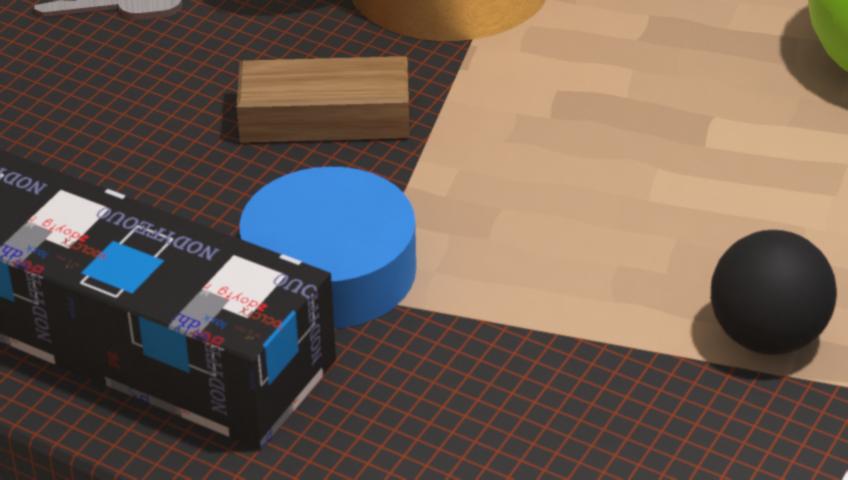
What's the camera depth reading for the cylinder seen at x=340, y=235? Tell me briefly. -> Somewhere near 0.710 meters.
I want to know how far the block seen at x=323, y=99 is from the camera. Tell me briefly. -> Looks like 0.769 meters.
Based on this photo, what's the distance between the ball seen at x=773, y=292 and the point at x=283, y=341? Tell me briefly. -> Around 0.152 meters, point to point.
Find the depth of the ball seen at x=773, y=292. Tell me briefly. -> Looks like 0.668 meters.
